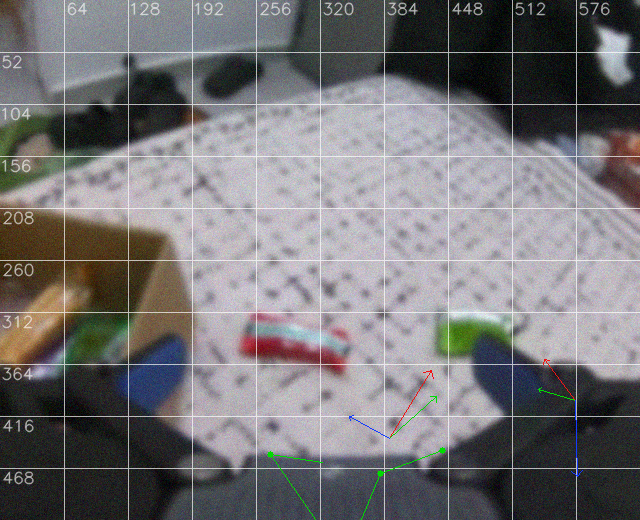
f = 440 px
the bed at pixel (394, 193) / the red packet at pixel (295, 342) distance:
206 mm.
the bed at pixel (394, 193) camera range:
433 mm.
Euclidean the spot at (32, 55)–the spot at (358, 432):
1599 mm.
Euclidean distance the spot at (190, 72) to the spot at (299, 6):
502 mm.
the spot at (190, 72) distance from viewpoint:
1396 mm.
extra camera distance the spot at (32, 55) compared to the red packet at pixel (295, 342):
878 mm.
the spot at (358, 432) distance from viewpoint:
270 mm.
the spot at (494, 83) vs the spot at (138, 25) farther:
The spot at (138, 25).
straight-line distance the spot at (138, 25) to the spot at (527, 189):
1248 mm.
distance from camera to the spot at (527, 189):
478 mm.
